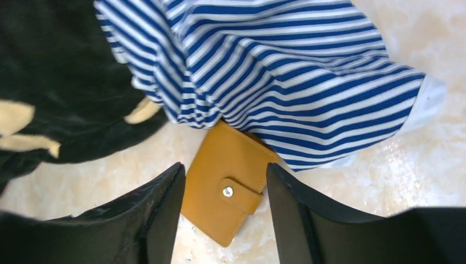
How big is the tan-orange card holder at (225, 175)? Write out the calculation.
Real size: about 10.5 cm
Opposite edges: (201, 230), (250, 134)
Size in pixels = sqrt((250 - 201)^2 + (230 - 134)^2) = 108 px
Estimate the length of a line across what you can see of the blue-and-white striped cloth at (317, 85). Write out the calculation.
Real size: about 22.9 cm
Opposite edges: (133, 85), (440, 85)
Size in pixels = 440 - 133 = 307 px
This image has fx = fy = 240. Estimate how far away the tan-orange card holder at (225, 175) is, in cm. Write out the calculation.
Depth = focal length * real size / size in pixels = 240 * 10.5 / 108 = 23.3 cm
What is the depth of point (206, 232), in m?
0.228
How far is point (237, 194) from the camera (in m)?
0.217
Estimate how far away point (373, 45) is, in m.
0.153
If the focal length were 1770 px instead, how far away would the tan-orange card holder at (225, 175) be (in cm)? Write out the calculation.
Depth = focal length * real size / size in pixels = 1770 * 10.5 / 108 = 172.1 cm
